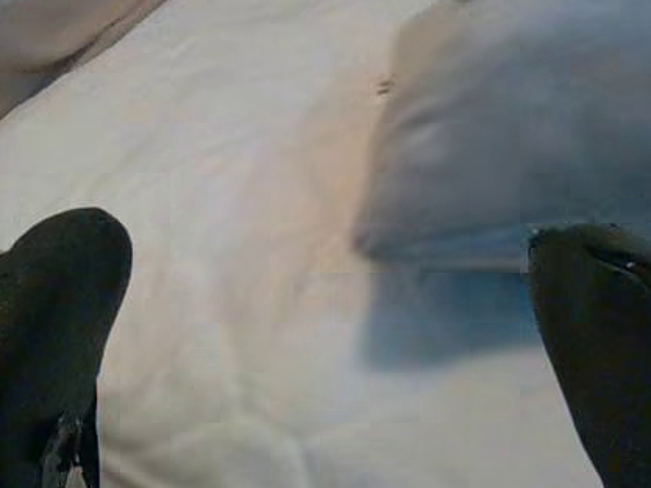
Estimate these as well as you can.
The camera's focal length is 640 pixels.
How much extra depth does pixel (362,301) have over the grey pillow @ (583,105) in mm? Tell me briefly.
Around 110 mm, I think.
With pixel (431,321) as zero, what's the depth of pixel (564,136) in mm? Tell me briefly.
-98 mm, approximately.
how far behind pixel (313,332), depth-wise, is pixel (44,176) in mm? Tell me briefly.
About 103 mm.
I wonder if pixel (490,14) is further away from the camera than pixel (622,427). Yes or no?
yes
